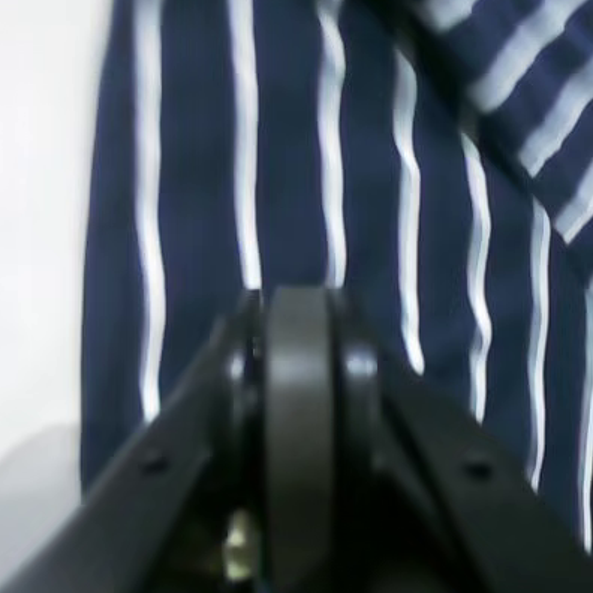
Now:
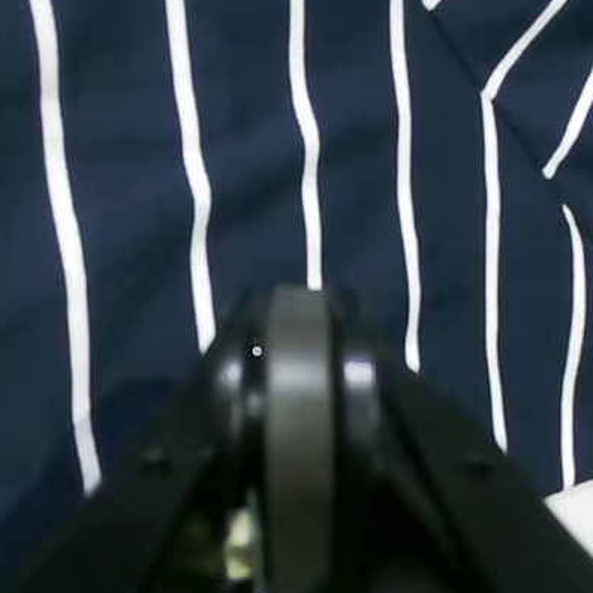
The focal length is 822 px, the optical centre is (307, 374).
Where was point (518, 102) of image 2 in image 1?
out of view
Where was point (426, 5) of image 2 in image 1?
[562, 235]
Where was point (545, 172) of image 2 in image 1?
out of view
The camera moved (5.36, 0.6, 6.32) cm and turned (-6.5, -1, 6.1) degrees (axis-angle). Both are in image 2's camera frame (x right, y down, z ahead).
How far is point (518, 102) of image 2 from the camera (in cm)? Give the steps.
Same point in image 1: out of view, so can't triangulate
Depth by eye ≈ 21.7 cm
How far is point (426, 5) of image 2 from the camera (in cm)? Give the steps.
Same point in image 1: (562, 235)
Lens distortion: small
Without the rotation = (562, 235) rotated by (6.5, 1, -6.1) degrees = (563, 108)
Disparity in x = 563 - 426 = 137 px
Pixels from centre = 563 - 307 = 256 px
Depth = (focal length * move right - pixels from centre * move ahead) / disparity = (822 * 5.36 - 256 * 6.32) / 137 = (4405.92 - 1617.92) / 137 = 2788 / 137 = 20.4 cm
